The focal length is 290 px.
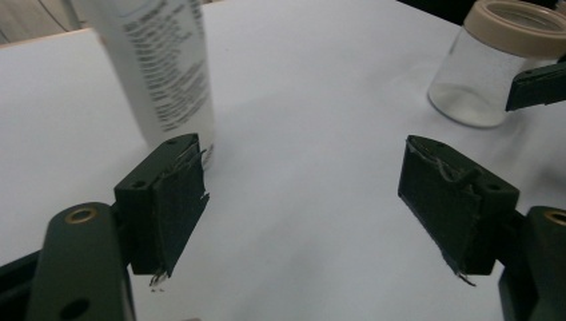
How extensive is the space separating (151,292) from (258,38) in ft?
1.03

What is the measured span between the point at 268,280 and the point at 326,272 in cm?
3.5

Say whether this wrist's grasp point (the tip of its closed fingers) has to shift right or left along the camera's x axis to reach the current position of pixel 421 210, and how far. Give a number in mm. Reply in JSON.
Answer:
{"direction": "right", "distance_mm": 34}

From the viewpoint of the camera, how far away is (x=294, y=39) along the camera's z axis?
1.231 feet

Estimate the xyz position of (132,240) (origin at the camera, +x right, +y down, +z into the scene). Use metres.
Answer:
(-0.039, 0.020, 0.075)

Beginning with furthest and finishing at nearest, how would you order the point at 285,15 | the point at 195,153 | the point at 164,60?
the point at 285,15 > the point at 164,60 > the point at 195,153

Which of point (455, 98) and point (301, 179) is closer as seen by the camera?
point (301, 179)

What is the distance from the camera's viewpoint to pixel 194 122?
18.5cm

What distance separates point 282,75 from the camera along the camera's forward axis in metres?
0.32

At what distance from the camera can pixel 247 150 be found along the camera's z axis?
0.23m

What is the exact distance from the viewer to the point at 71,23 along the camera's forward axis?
1.39 meters

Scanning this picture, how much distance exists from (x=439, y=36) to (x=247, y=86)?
319 mm

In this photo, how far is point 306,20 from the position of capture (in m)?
0.42

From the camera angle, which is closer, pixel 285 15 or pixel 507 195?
pixel 507 195

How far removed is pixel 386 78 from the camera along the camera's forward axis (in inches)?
13.08

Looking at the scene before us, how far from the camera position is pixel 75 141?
22.4 cm

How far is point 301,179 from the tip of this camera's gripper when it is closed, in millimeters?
109

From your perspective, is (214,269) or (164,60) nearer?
(164,60)

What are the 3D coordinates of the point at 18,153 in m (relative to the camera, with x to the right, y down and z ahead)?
(-0.194, -0.006, 0.211)

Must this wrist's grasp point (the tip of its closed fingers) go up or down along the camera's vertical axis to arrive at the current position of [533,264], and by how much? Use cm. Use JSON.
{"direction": "down", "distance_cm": 1.9}

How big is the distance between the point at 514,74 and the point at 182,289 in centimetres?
29.6

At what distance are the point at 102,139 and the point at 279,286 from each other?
17.8cm

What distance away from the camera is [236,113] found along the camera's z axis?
0.27 meters

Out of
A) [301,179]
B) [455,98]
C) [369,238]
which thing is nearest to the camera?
[369,238]

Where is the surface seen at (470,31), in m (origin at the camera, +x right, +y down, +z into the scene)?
(0.162, -0.111, 0.248)

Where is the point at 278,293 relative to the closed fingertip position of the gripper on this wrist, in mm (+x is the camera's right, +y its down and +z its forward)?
(-12, 73, 51)

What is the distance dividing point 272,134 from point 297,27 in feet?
0.73
